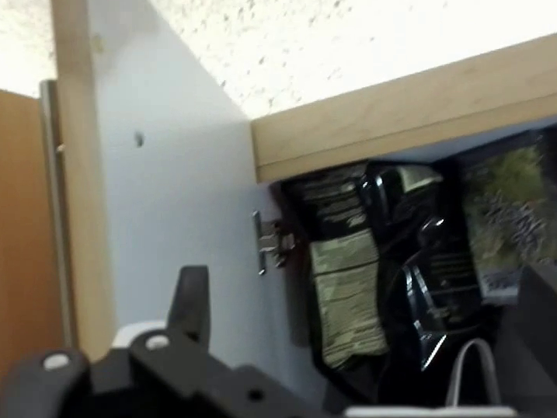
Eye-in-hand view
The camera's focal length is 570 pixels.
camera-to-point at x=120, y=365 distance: 0.113 m.
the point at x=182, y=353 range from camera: 0.110 m.
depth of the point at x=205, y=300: 0.136 m.
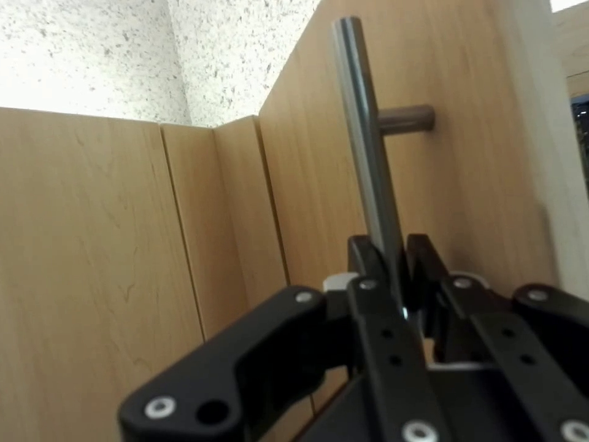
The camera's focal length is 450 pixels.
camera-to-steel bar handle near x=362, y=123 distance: 0.152 m.
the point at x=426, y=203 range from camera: 0.178 m.
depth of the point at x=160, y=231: 0.417 m.
